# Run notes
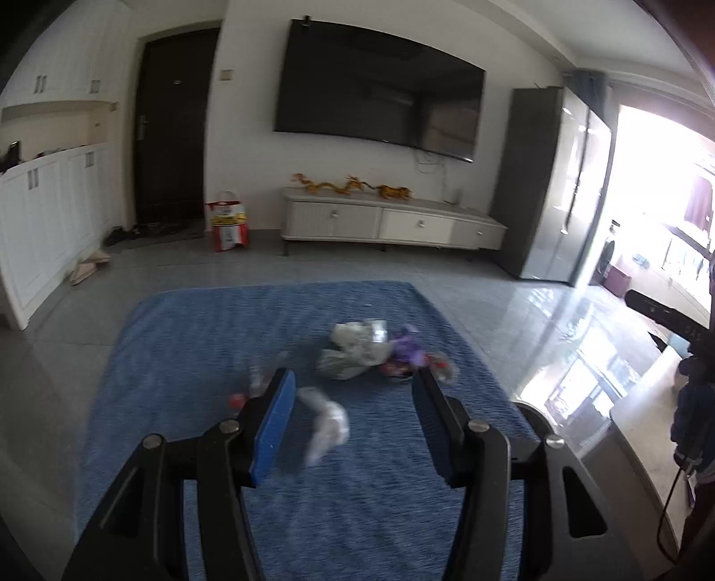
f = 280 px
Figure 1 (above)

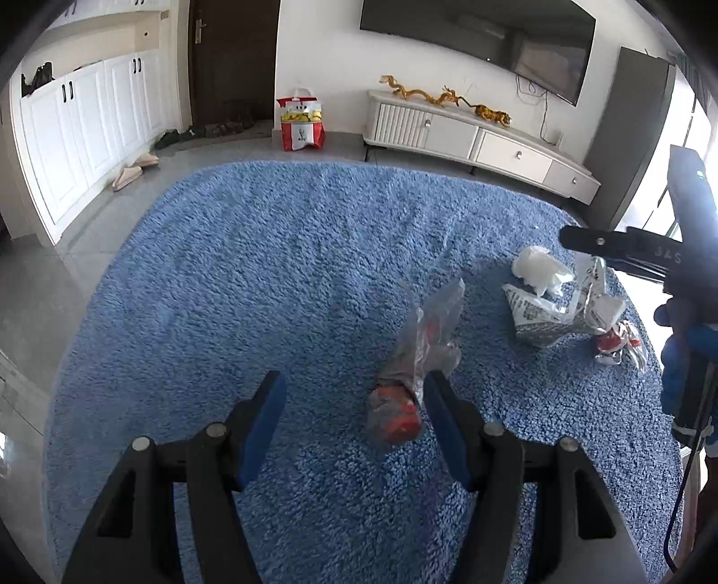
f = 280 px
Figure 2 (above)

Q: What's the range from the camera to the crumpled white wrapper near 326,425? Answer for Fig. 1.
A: 27cm
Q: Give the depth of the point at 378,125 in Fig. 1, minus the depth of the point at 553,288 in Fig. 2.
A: 144cm
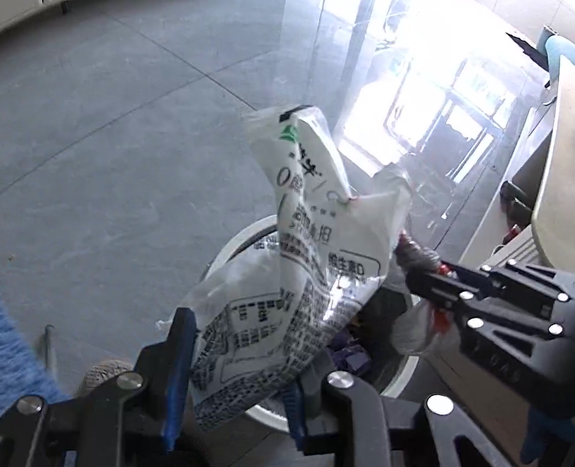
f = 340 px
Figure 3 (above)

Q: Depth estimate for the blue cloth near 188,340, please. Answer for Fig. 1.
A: 37cm
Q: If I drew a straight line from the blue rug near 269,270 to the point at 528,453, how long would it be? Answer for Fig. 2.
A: 18cm
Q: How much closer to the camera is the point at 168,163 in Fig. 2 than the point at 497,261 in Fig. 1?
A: 87cm
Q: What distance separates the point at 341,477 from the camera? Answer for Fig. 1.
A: 24cm
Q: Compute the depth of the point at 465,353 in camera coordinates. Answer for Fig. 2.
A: 16cm
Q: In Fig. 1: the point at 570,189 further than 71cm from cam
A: yes
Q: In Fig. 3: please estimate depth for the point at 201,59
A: 95cm
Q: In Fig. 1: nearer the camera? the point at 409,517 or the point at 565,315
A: the point at 409,517
